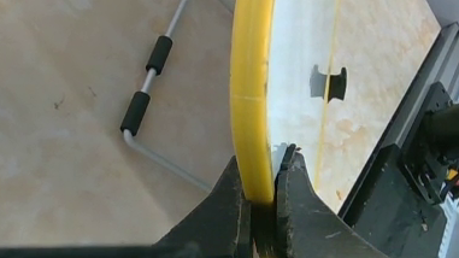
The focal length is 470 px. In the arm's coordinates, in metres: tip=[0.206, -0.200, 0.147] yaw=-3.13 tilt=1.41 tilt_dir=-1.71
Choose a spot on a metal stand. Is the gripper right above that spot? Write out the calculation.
Metal stand: pixel (140, 103)
Spot straight below the gripper: (83, 233)
Gap right in the picture ≈ 0.019 m
Gap up in the picture ≈ 0.081 m
Picture right, in the arm's axes = (cos(yaw), sin(yaw)) = (cos(-3.13), sin(-3.13)) = (-1.000, -0.012)
Picture up, in the arm's axes = (-sin(yaw), cos(yaw)) = (0.012, -1.000)
Move = gap right × picture right + gap up × picture up = 0.019 × (-1.000, -0.012) + 0.081 × (0.012, -1.000) = (-0.018, -0.081) m
Target = tip + move = (0.206, -0.200) + (-0.018, -0.081) = (0.188, -0.281) m
Distance to move = √((-0.018)² + (-0.081)²) = 0.083 m
Lined up (within 0.02 m)? 0.083 ≥ 0.02, so no
